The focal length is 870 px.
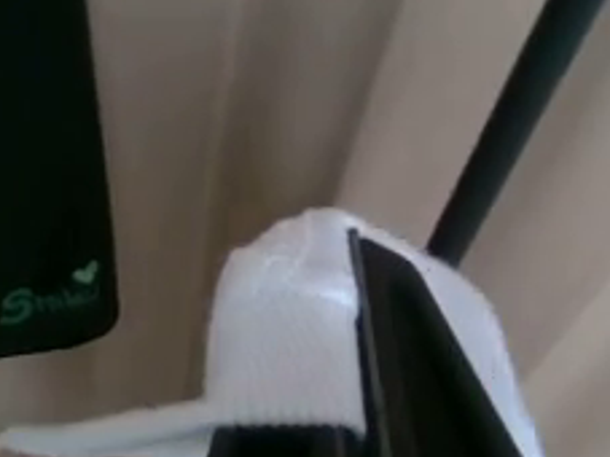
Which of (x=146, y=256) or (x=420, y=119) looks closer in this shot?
(x=420, y=119)

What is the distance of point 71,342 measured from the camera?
0.73 m

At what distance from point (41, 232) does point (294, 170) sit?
7.96 inches

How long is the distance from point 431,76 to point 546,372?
0.43m

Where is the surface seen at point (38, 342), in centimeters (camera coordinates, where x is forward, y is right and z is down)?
(71.4, -22.1, 9.5)

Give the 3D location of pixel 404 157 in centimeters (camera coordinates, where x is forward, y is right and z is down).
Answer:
(63.7, 7.0, -5.0)

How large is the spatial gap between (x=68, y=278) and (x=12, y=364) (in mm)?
281

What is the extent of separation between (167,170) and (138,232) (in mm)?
74

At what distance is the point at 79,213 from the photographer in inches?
25.57

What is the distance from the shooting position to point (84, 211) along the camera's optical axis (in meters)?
0.65

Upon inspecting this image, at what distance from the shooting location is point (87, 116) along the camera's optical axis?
1.947ft

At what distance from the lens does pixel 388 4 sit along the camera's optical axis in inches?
22.21

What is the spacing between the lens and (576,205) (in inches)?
27.86

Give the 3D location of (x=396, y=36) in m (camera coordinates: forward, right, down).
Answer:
(0.567, 0.057, -0.119)

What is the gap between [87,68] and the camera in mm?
569

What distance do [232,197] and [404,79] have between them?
0.811ft

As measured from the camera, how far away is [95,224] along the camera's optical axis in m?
0.66

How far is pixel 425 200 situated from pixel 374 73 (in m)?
0.12

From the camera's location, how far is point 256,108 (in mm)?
690

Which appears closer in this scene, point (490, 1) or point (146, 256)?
point (490, 1)
